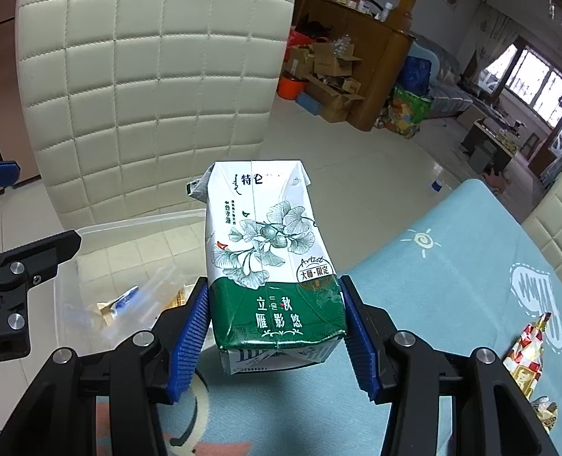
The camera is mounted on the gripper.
Prompt: Taking the green-and-white milk carton at column 269, row 262 as the reference, how far behind it is pixel column 373, row 6 in depth, in feet? No need to be exact. Write numbers in words. It may not be in the frame, in which case answer 'None'.
Response: five feet

